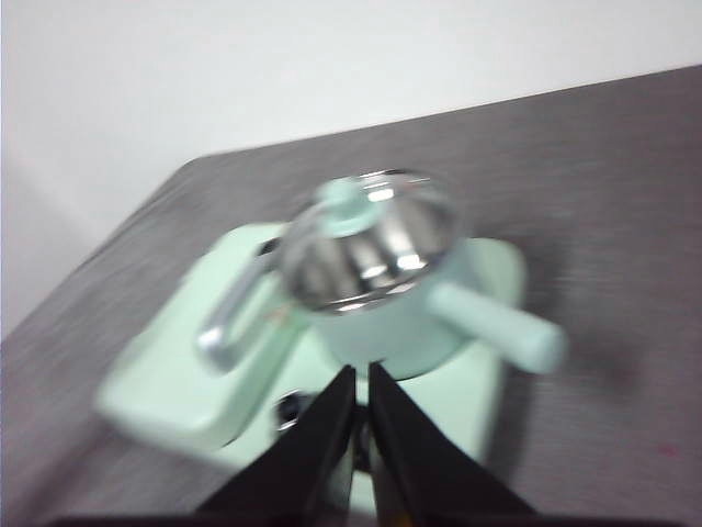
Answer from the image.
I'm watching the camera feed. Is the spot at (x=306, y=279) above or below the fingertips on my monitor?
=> Above.
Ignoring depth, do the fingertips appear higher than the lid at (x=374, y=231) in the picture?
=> No.
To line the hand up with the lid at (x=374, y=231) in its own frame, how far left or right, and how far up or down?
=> Right 1.1 cm, down 4.0 cm.
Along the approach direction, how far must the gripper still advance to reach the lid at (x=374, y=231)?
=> 24.8 cm.
